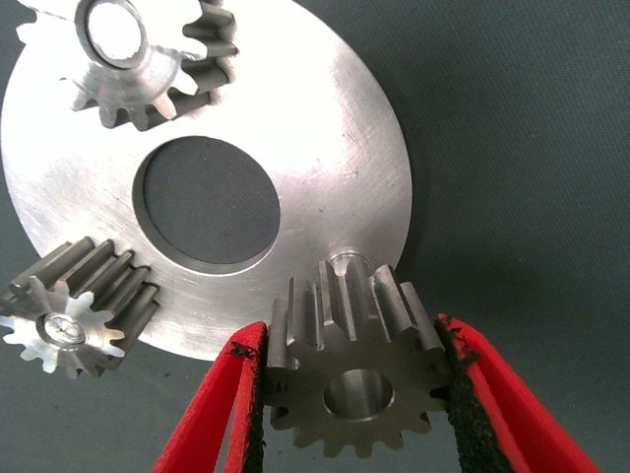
answer left or right: which way must the small gear at <77, 309> move to be horizontally centred in the image? Answer in JSON.
=> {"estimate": "right"}
Based on the image, is the smaller gear at <357, 365> less than 50 mm across? Answer in JSON.
=> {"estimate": true}
With the smaller gear at <357, 365> as the destination, does the small gear at <77, 309> travel closer to the camera or farther from the camera? Answer in JSON.
=> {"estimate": "closer"}
On screen, is the round plate at <302, 105> positioned down or up compared with the smaller gear at <357, 365>? Answer in JSON.
=> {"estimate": "up"}
Is the small gear at <77, 309> to the right of the round plate at <302, 105> or to the left of it, in the image? Answer in JSON.
=> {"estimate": "left"}
Given that the small gear at <77, 309> won't move, must the smaller gear at <357, 365> go left or right to reach it? Answer in JSON.
=> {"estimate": "left"}
Down or up in the picture: which way must the round plate at <302, 105> go to end up at the small gear at <77, 309>? Answer in JSON.
=> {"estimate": "down"}
